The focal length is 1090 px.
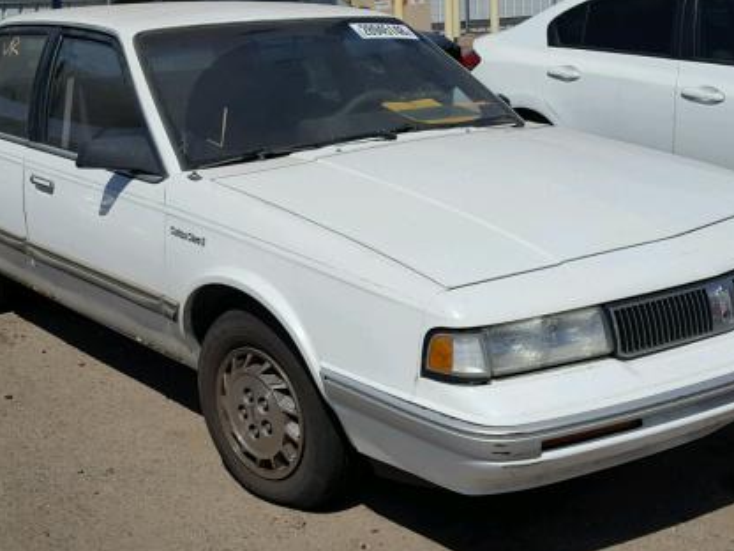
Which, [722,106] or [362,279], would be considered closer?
[362,279]

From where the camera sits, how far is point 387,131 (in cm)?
424

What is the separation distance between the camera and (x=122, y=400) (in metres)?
4.73

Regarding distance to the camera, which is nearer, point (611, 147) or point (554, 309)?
point (554, 309)

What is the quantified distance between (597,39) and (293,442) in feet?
13.5

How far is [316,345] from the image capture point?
10.6 feet

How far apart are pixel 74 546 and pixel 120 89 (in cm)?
173

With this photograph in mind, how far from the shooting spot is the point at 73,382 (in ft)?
16.3

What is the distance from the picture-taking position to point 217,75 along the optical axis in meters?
4.15

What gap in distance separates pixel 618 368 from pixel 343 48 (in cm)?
208

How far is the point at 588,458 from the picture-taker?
296 centimetres

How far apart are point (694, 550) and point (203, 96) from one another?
2.33m

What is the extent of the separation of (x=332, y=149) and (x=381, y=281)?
1107mm

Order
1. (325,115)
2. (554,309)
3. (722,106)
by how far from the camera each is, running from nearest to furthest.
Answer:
(554,309)
(325,115)
(722,106)

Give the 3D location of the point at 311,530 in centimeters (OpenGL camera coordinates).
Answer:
(-18, -82, -356)

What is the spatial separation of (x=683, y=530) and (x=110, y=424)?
2289mm

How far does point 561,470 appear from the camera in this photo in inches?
117

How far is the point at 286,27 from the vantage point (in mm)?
4476

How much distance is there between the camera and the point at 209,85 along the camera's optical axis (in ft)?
13.5

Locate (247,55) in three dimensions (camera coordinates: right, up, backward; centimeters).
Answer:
(-47, 86, -427)

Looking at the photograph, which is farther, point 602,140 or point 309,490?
point 602,140

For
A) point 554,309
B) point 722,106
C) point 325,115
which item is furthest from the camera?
point 722,106

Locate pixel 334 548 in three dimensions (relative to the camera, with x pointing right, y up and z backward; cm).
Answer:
(-10, -85, -345)
